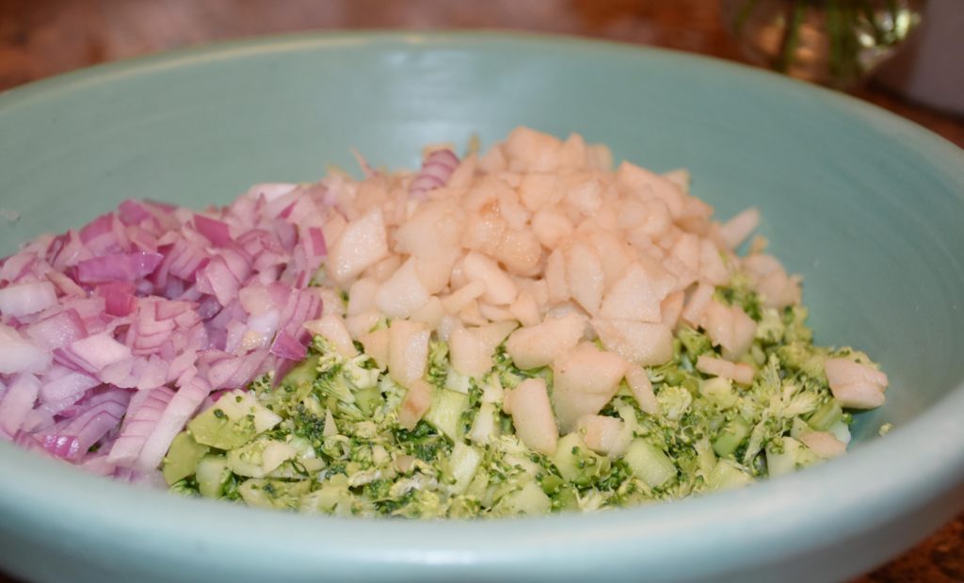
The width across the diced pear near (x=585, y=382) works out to 1.5 cm.
